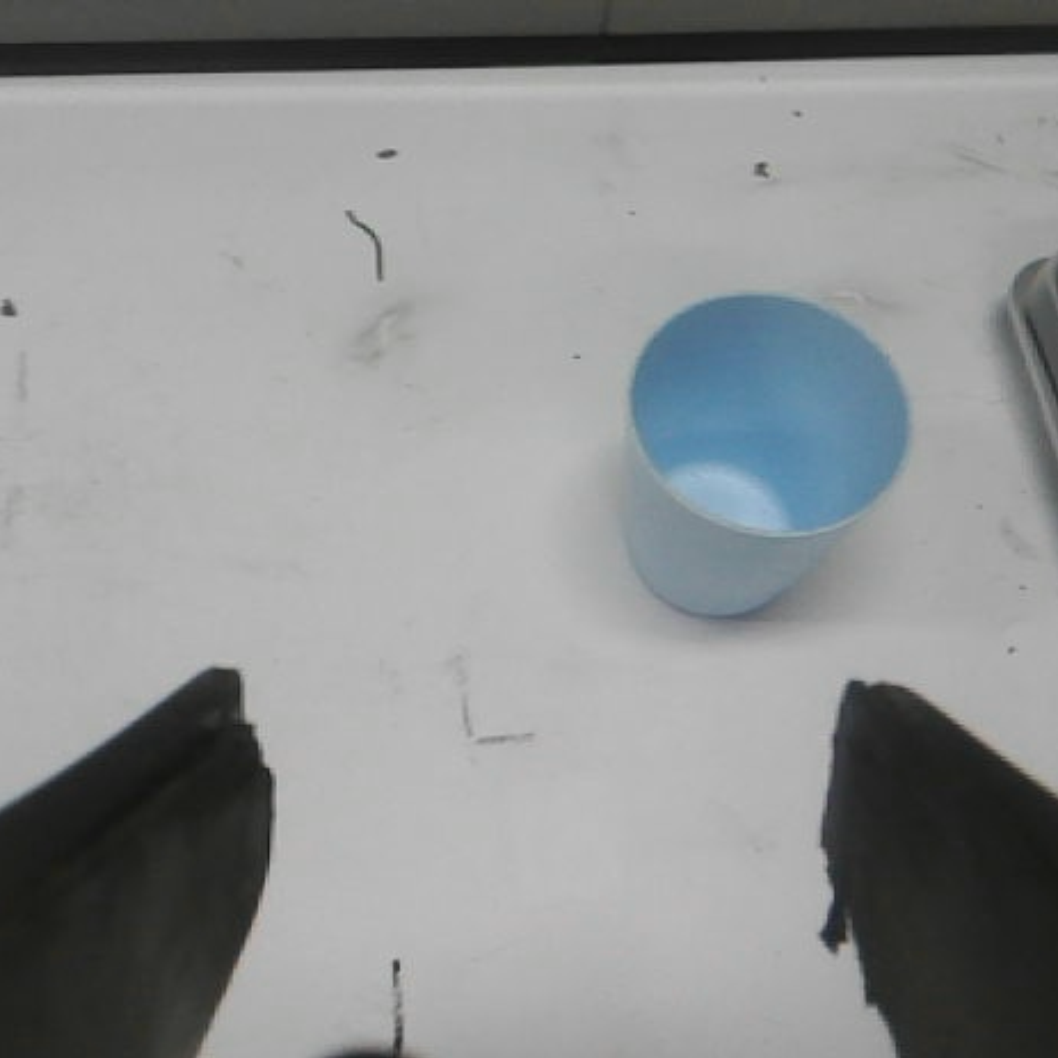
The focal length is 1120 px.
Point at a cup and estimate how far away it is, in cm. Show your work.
Position in the image: (768, 410)
Edge pixels: (759, 607), (775, 298)
Size in pixels = sqrt((775 - 759)^2 + (607 - 298)^2) = 309 px
True size ≈ 9.2 cm
Depth = focal length * true size / size in pixels = 1120 * 9.2 / 309 = 33.3 cm
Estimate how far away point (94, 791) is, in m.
0.087
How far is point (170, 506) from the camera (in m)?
0.359
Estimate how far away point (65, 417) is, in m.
0.371
